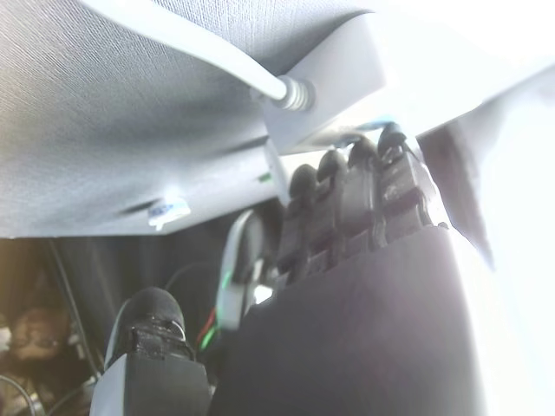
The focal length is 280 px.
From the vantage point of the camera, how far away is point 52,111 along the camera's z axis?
91 millimetres

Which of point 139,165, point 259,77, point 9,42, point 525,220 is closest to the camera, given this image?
point 9,42

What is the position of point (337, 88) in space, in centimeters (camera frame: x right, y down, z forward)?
(1.5, -4.9, 10.5)

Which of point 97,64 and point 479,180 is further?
point 479,180

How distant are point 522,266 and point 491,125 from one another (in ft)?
0.905

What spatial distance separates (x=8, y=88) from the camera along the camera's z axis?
74 millimetres

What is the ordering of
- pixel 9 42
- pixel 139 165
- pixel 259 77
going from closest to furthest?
pixel 9 42 < pixel 259 77 < pixel 139 165

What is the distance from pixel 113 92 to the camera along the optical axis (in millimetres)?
93

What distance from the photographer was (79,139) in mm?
115

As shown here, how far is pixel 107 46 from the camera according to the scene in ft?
0.241

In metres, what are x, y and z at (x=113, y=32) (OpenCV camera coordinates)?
(-0.046, -0.047, 0.070)

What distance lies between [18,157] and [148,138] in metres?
0.049

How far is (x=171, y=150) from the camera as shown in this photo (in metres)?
0.163

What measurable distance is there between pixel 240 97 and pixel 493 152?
1.821 ft

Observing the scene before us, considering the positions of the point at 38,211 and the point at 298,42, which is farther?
the point at 38,211

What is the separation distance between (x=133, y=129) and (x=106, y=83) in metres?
0.038

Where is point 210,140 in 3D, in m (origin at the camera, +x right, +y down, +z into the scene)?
(-0.052, -0.049, 0.172)

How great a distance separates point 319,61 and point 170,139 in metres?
0.086

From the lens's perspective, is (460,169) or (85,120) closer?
(85,120)

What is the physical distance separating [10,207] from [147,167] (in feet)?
0.250

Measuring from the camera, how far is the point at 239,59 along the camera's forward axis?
0.078m

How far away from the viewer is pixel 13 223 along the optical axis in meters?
0.184

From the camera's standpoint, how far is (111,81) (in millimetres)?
87
